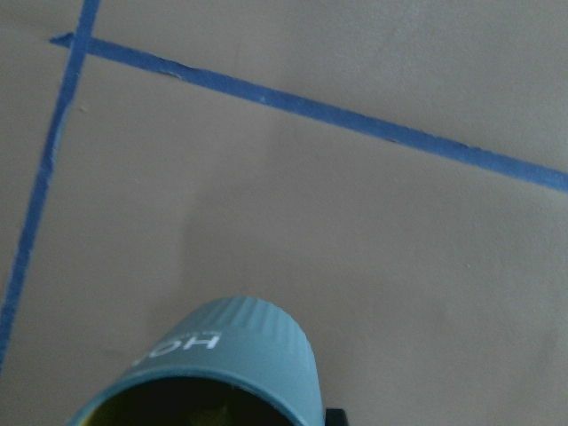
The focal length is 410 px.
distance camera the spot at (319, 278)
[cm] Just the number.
23.7
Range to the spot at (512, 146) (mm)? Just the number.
228
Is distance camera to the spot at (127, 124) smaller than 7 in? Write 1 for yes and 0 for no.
0
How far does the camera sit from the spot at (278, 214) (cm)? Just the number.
23.7
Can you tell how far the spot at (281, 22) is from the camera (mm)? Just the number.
234
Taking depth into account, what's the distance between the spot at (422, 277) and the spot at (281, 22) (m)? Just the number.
0.166
